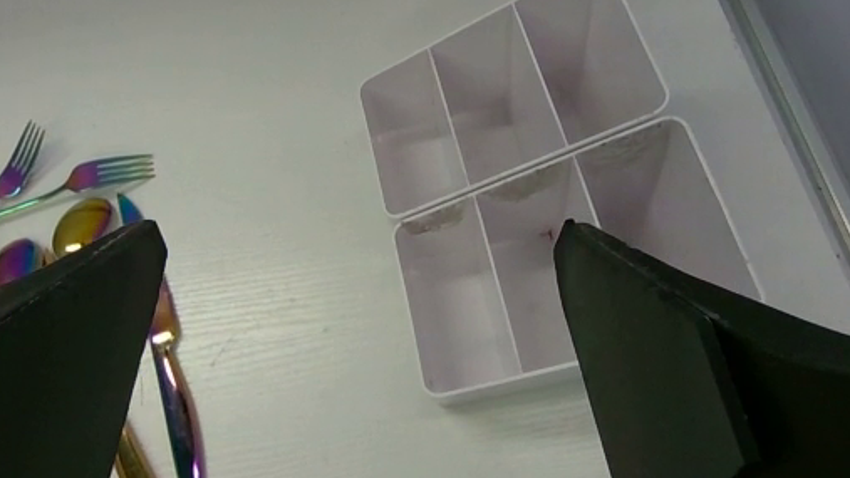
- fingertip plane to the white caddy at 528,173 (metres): 0.125
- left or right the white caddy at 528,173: right
